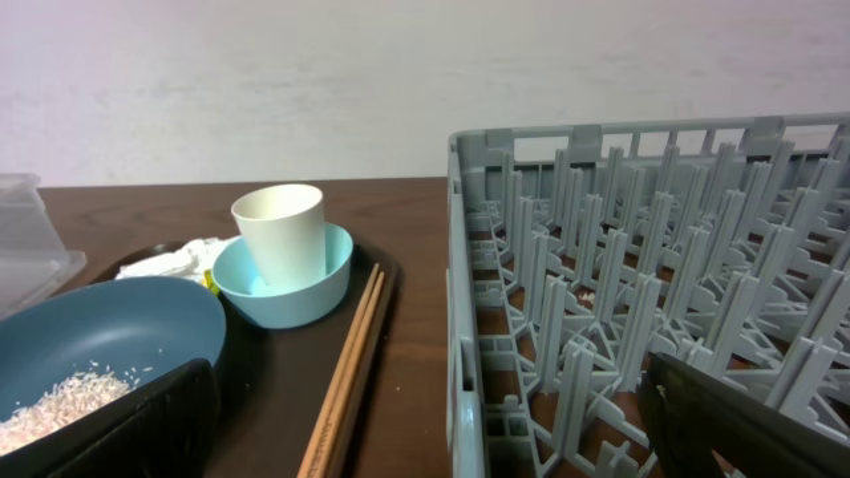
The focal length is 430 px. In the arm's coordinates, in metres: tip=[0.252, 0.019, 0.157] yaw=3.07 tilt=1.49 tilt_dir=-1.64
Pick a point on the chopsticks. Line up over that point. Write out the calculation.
Chopsticks: pixel (348, 372)
Where the gripper would land: below the picture
Gap right in the picture ≈ -0.067 m
Gap up in the picture ≈ 0.158 m
Picture right, in the arm's axes = (cos(yaw), sin(yaw)) = (cos(3.07), sin(3.07)) = (-0.997, 0.072)
Picture up, in the arm's axes = (-sin(yaw), cos(yaw)) = (-0.072, -0.997)
Move = gap right × picture right + gap up × picture up = -0.067 × (-0.997, 0.072) + 0.158 × (-0.072, -0.997) = (0.055, -0.162) m
Goal = tip + move = (0.252, 0.019) + (0.055, -0.162) = (0.307, -0.143) m
Length of the move = √(0.055² + (-0.162)²) = 0.171 m
Lined up before moving (within 0.02 m)? 0.171 ≥ 0.02, so no
